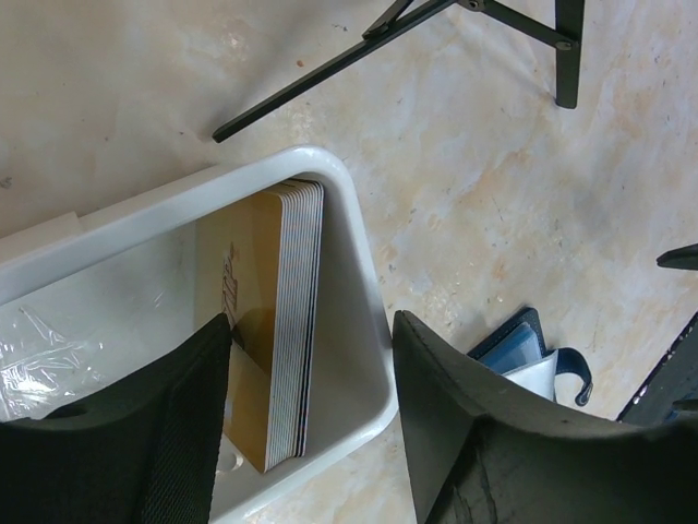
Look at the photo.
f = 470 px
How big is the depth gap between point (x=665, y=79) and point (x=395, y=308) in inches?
2.6 inches
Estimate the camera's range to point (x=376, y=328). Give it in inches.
5.8 inches
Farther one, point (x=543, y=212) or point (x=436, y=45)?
Point (x=543, y=212)
